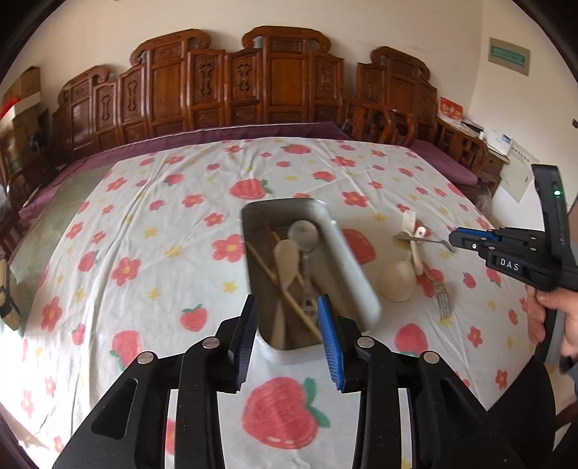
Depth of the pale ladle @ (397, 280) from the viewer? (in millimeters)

The pale ladle @ (397, 280) sits about 272 mm away.

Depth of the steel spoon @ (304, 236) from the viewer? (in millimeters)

The steel spoon @ (304, 236) sits about 315 mm away.

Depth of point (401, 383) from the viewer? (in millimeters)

Point (401, 383) sits about 58 mm away.

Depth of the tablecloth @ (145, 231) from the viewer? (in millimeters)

The tablecloth @ (145, 231) sits about 330 mm away.

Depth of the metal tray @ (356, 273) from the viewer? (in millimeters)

The metal tray @ (356, 273) sits about 243 mm away.

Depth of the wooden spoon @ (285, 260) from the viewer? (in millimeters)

The wooden spoon @ (285, 260) sits about 282 mm away.

